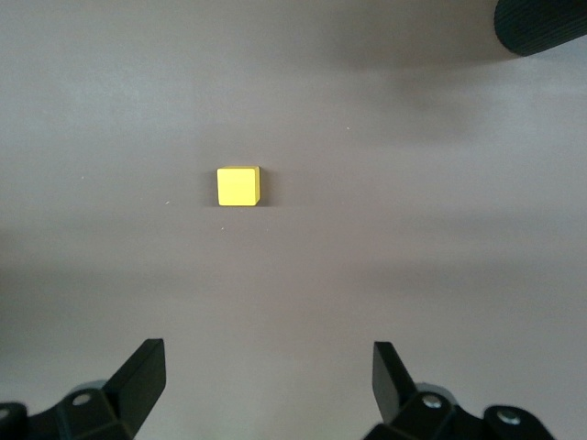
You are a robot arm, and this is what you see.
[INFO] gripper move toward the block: Left 6.0cm, up 7.0cm and forward 31.8cm
